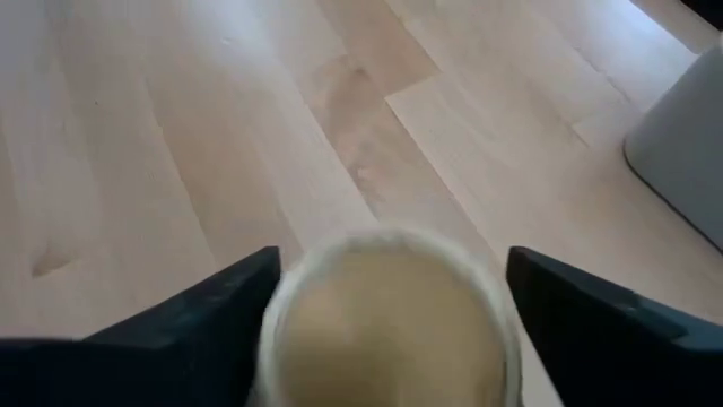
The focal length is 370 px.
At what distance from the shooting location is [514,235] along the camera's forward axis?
0.679 feet

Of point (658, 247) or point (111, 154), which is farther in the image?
point (111, 154)

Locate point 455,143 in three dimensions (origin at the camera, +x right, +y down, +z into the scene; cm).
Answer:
(5.9, -3.9, 22.8)

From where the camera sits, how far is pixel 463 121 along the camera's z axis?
0.234 m

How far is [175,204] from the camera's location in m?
0.218

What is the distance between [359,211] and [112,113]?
0.179m

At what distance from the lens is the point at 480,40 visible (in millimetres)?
256

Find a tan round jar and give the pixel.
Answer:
(390, 322)

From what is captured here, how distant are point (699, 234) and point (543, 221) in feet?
0.283

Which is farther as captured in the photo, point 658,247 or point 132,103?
point 132,103

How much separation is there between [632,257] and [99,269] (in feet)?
0.972

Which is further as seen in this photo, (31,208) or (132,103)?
(132,103)

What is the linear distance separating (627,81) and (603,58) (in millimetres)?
23

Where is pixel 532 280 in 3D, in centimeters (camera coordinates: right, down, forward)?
(4.6, 2.0, 9.7)

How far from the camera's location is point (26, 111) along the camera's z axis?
0.245 m

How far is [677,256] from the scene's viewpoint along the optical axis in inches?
7.90

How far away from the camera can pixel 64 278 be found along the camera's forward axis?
0.204 metres

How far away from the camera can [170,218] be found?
0.215 m
